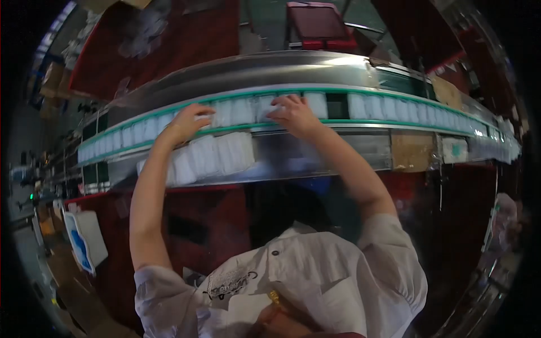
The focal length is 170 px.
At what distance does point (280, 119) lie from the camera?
1.240 ft

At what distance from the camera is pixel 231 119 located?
43.3cm

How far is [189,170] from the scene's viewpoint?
14.13 inches

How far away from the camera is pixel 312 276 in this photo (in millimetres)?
196

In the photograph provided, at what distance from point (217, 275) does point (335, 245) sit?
0.632 feet

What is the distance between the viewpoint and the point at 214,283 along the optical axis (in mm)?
222

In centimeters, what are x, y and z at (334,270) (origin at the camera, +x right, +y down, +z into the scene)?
(8.8, 12.4, 19.0)

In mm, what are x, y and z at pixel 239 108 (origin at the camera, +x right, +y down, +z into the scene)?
(-76, -175, 426)

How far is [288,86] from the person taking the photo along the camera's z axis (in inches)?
16.47

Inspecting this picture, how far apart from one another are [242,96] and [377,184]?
1.262ft

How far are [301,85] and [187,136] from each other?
31.8 centimetres

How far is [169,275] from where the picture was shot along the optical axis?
214mm

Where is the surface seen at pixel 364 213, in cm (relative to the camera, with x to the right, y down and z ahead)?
(19.1, 7.4, 30.1)

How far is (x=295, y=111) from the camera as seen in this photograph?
13.94 inches

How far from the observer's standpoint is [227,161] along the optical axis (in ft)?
1.18

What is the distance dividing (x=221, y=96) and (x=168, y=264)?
1.363ft
